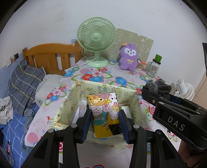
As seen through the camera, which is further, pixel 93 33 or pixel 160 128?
pixel 93 33

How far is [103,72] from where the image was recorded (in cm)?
47.7

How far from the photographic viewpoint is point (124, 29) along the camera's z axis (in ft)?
1.52

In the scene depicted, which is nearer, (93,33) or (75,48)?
(93,33)

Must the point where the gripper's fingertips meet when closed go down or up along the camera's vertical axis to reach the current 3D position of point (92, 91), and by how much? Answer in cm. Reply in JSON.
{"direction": "up", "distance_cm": 3.2}

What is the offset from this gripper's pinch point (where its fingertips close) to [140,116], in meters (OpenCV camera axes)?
(0.090, 0.030, 0.044)

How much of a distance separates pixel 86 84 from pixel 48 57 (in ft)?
2.46

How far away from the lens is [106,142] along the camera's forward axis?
151 mm

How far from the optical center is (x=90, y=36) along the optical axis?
340 millimetres

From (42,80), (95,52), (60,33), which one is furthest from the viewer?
(42,80)

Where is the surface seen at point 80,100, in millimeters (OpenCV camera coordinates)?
(-85, 37, 271)

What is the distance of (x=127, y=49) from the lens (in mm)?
505

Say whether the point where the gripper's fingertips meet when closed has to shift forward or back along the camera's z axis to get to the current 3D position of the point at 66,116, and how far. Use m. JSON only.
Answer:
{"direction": "forward", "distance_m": 0.050}

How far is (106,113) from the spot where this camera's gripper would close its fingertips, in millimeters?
14

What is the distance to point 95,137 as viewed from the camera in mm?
102

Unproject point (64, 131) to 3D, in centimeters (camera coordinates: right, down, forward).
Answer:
(-4.4, 4.5, 7.1)

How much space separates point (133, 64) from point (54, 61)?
0.75m

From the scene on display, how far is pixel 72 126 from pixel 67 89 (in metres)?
0.30

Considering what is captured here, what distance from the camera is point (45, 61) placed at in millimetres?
664

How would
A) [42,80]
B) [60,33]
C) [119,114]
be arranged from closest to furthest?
1. [119,114]
2. [60,33]
3. [42,80]

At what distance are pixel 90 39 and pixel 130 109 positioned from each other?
1.243ft

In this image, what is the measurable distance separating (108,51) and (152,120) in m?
0.59

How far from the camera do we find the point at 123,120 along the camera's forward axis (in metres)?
0.09

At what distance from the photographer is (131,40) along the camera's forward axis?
51.7 centimetres

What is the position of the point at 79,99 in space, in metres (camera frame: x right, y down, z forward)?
(-0.085, 0.031, 0.268)

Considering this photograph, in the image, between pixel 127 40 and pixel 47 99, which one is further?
pixel 127 40

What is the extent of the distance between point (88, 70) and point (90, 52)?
25.0 centimetres
